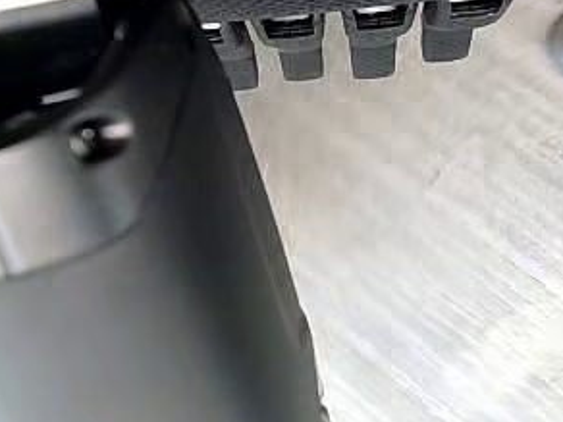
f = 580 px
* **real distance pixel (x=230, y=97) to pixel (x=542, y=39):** 59.9cm.
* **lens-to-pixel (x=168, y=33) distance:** 6.1cm.
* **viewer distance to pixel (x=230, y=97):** 7.3cm.
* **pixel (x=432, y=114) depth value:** 63.5cm.
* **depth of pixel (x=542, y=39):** 57.7cm.
